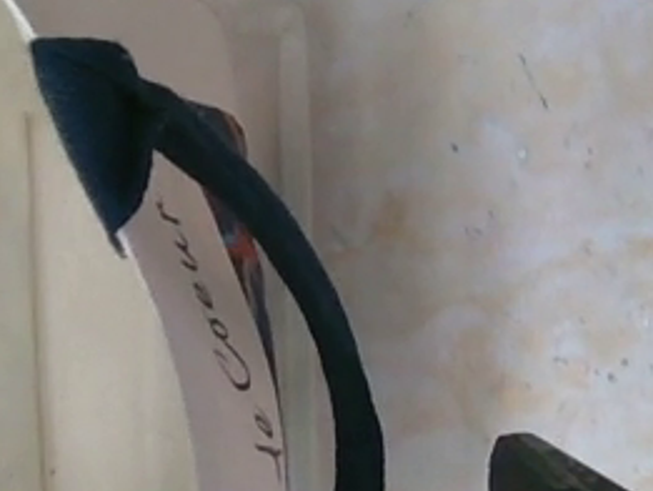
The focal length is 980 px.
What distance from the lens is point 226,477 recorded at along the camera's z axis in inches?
7.86

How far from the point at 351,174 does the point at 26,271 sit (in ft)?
0.506

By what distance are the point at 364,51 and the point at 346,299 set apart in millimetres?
102

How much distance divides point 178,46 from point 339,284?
0.488 ft

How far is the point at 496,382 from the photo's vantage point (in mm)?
396

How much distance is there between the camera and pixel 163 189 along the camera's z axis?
0.209m

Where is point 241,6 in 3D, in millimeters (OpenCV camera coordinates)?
(-37, -101, 422)

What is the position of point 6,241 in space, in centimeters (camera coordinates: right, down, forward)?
(-14.1, -0.2, 42.4)

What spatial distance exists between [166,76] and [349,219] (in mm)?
157

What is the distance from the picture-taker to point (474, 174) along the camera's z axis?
1.312 ft

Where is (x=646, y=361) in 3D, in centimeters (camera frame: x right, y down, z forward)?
(12.3, 4.5, 38.4)

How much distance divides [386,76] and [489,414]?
0.469 ft

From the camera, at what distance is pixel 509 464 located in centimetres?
14.7

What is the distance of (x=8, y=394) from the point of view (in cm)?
42.1

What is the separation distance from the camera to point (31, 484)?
431 millimetres

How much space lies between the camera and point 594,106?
39.0 cm

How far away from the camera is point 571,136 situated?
392mm
